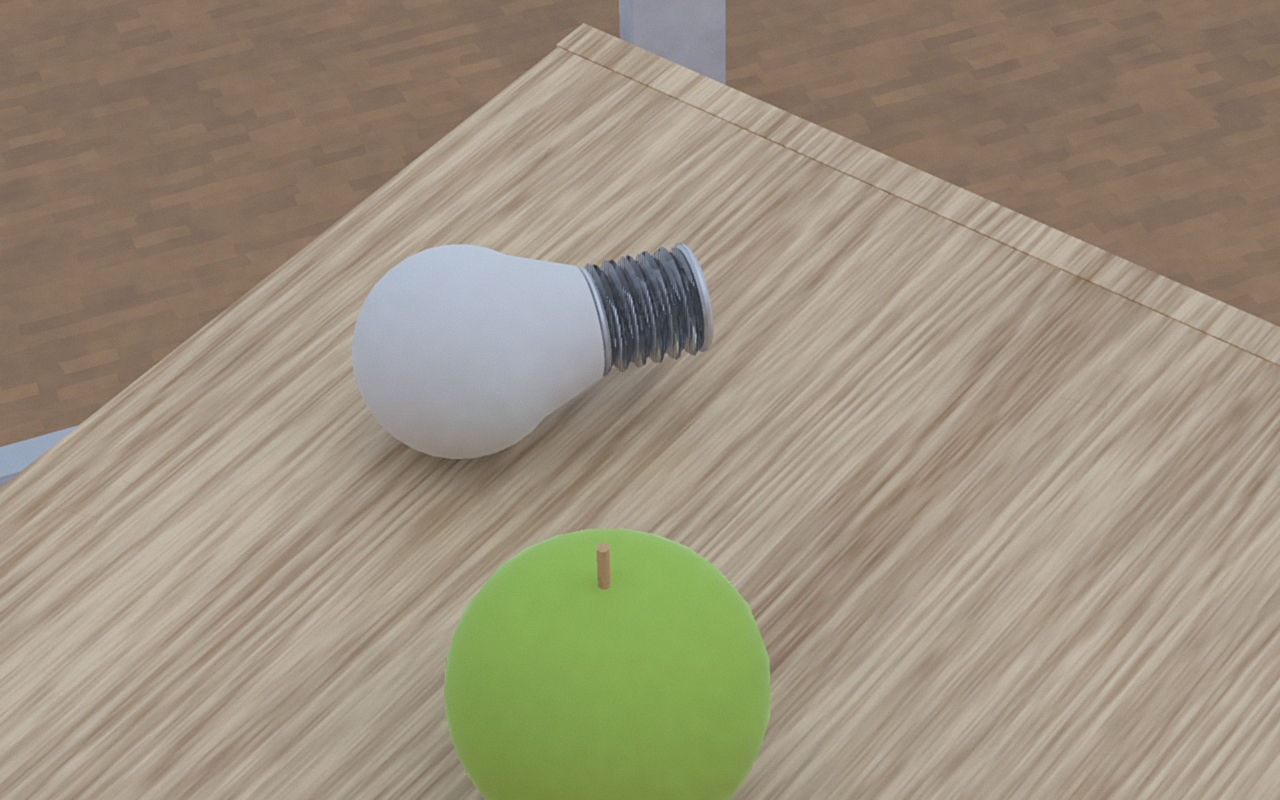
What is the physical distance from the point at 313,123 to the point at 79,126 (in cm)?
23.8

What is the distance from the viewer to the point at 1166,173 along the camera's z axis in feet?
10.22

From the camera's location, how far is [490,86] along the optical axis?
3235 millimetres

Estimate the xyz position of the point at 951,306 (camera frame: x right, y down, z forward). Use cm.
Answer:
(7.3, -2.2, 74.4)

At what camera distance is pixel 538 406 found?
2.260 ft

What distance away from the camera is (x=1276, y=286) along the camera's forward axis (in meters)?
2.99

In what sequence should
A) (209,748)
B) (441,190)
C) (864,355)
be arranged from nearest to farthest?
(209,748)
(864,355)
(441,190)

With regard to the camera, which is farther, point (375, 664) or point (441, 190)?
point (441, 190)

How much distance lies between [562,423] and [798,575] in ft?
0.23

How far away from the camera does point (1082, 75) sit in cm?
323.3

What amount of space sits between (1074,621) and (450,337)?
0.479 feet

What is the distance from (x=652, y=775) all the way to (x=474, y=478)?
0.13m

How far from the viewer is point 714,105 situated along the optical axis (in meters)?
0.80

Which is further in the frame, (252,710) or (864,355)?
(864,355)

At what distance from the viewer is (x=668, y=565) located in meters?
0.60

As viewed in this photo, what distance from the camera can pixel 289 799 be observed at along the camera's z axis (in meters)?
0.64

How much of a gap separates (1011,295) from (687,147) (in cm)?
9.6

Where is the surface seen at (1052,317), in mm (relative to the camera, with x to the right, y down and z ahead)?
(97, -19, 740)

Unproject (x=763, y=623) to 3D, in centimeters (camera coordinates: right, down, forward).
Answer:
(2.6, 4.7, 67.0)

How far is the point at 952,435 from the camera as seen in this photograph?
71.1 centimetres

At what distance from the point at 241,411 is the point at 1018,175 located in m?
2.45

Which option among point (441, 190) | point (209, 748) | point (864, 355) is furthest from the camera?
point (441, 190)
